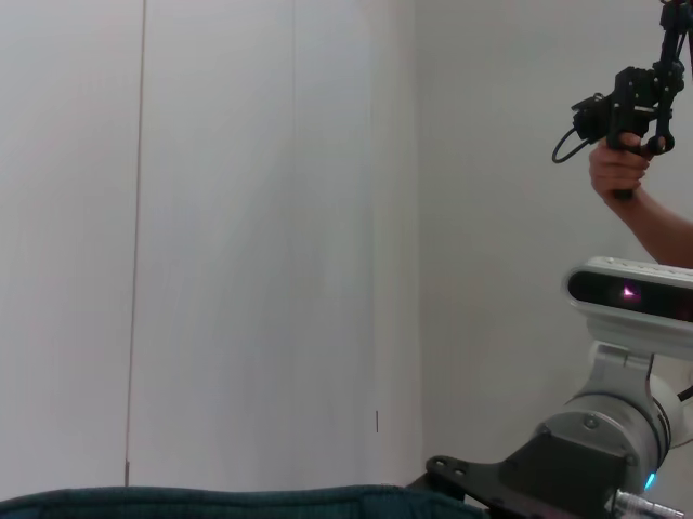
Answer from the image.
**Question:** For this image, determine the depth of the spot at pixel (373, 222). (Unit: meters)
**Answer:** 1.336 m

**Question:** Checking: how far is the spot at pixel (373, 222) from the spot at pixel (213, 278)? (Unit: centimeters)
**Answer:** 61.7 cm

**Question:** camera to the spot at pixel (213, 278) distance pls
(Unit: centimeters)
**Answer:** 76.6 cm

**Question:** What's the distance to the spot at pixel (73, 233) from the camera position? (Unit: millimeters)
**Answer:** 567 mm

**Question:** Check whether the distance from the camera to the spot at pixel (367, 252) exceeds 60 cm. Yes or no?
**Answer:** yes

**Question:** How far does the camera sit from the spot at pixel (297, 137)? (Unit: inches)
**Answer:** 39.8 in

